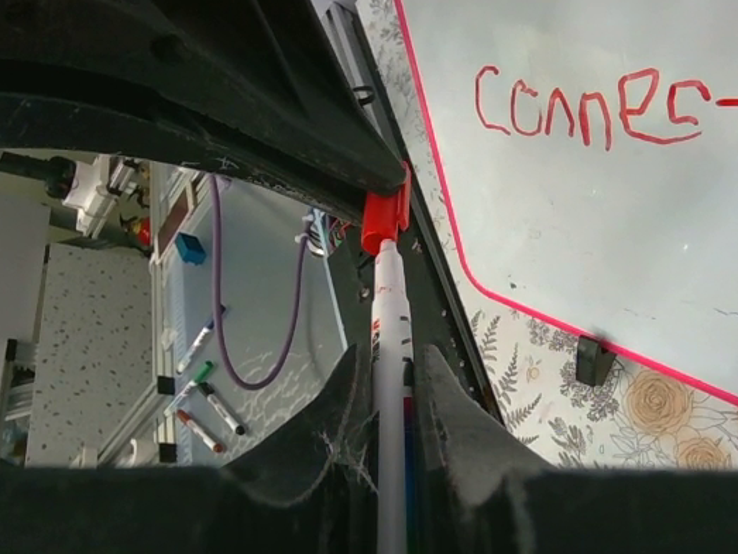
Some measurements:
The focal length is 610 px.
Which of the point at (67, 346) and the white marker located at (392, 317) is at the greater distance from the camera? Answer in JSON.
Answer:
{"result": "point at (67, 346)"}
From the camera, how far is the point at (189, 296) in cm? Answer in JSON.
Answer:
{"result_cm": 94.3}
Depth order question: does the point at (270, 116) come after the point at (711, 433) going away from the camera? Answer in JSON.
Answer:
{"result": false}
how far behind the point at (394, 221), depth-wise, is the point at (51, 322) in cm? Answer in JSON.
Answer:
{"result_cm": 217.8}
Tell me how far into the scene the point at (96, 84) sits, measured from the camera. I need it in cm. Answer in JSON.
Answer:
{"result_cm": 16.7}
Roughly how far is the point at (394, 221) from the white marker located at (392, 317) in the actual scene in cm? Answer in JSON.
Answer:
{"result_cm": 4.9}
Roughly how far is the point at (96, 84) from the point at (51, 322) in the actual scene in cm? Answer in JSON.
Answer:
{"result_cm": 248.9}
